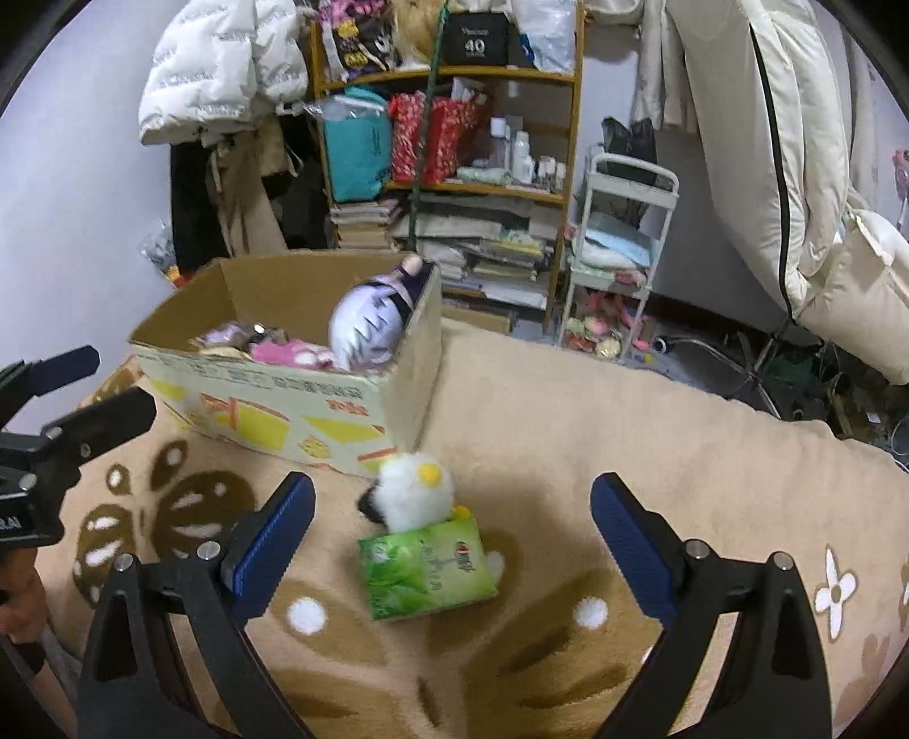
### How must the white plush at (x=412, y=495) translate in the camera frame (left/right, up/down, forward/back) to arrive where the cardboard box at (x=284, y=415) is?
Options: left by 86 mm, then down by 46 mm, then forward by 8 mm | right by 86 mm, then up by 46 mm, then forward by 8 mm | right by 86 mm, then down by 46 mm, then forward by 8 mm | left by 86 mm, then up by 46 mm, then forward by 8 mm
left by 86 mm, then up by 46 mm, then forward by 8 mm

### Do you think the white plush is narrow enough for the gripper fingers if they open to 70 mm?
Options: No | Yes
Yes

